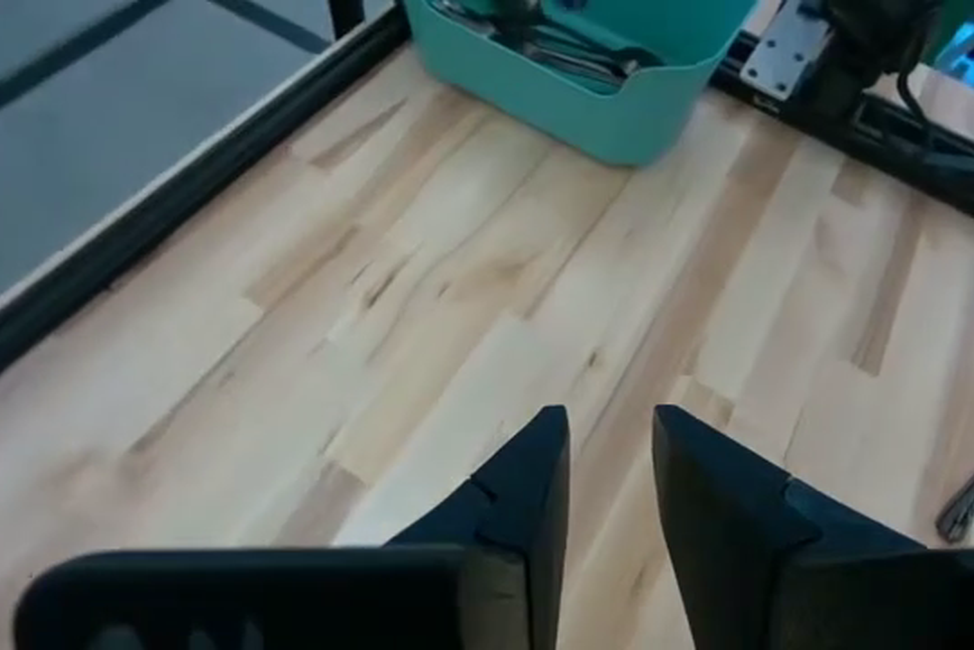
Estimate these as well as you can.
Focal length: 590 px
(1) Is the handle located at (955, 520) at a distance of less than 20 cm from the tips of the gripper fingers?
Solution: No.
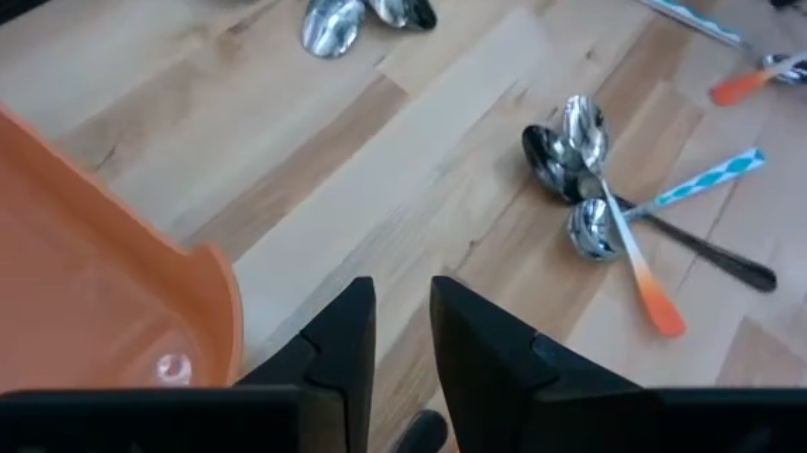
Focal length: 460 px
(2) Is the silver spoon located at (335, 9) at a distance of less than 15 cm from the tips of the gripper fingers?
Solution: No.
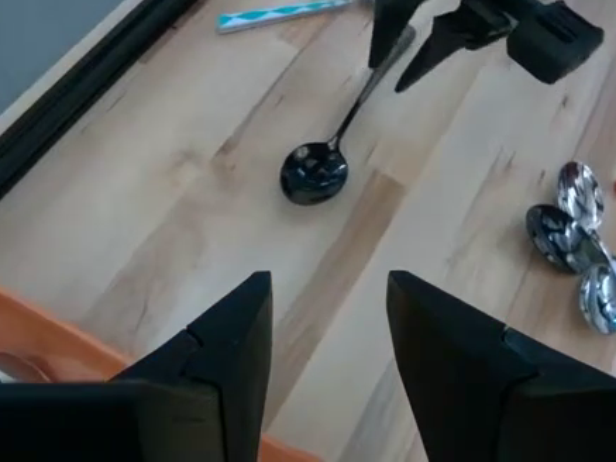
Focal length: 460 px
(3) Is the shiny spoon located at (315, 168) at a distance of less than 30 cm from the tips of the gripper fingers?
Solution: Yes.
